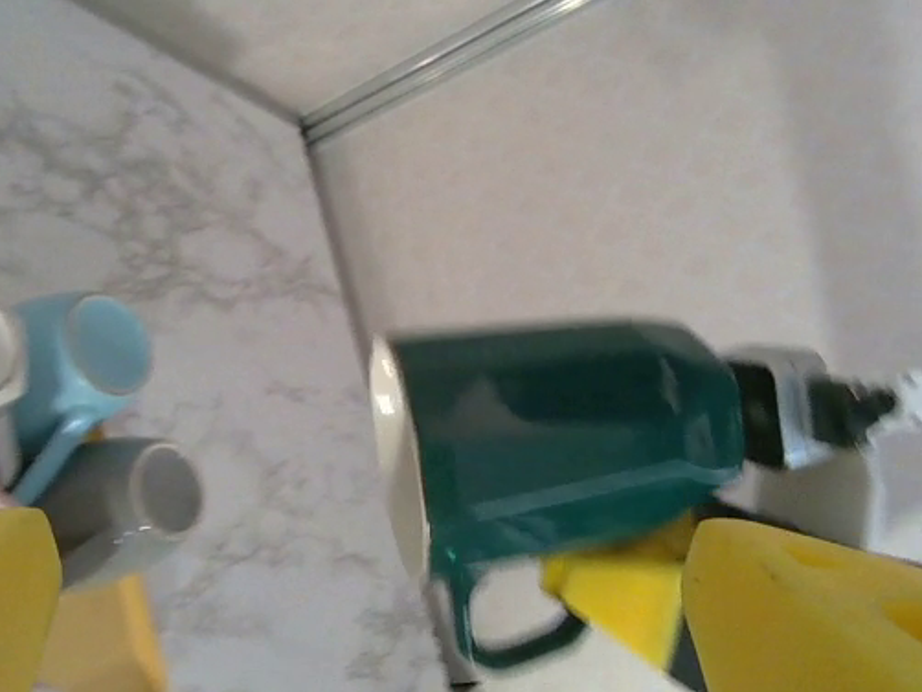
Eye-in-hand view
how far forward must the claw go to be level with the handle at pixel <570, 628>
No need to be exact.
Around 4 inches.
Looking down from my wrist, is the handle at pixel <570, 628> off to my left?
Nope.
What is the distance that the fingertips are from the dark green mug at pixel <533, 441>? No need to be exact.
Around 5 inches.
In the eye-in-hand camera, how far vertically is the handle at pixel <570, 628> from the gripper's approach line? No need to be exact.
Down 5 inches.
